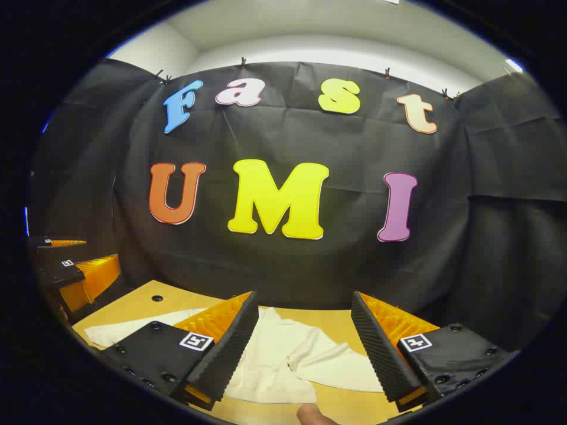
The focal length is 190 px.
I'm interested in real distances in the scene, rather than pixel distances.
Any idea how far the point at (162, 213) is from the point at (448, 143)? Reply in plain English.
Just about 142 cm.
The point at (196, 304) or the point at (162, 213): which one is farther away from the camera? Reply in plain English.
The point at (162, 213) lies farther out.
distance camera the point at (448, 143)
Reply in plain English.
60 cm, roughly.
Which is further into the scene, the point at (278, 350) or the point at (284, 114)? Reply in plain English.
The point at (284, 114) is further.
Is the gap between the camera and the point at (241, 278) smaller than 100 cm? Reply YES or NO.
YES.
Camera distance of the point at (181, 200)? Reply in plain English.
It's 73 cm away.
